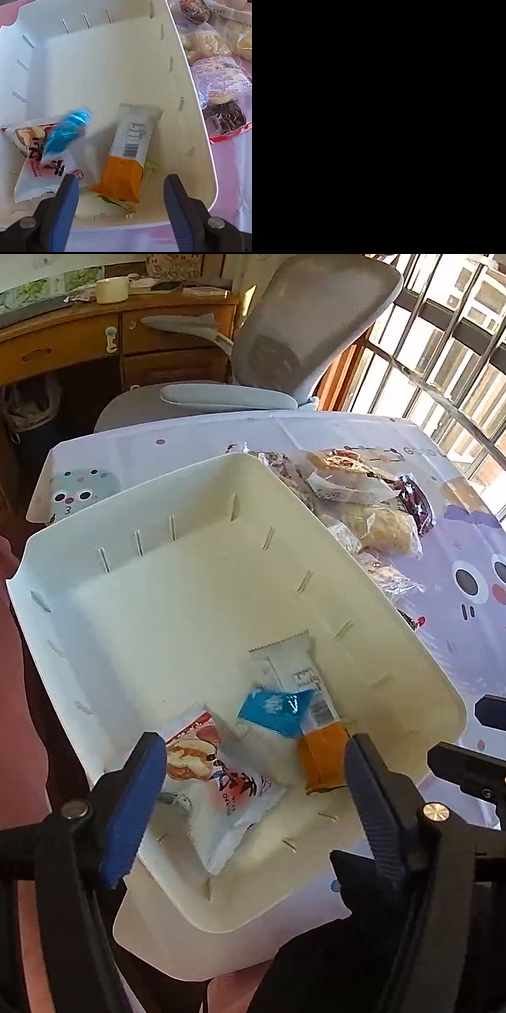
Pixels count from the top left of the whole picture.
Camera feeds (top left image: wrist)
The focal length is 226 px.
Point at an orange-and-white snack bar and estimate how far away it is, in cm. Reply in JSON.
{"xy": [128, 155], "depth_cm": 24.8}
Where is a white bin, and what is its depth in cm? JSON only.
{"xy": [193, 103], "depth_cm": 20.7}
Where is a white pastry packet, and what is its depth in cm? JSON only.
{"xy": [39, 162], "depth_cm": 24.8}
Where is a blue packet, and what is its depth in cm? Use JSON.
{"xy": [67, 131], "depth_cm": 26.0}
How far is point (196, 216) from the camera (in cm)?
8.2
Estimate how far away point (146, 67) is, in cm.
31.7
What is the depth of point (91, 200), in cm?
26.6
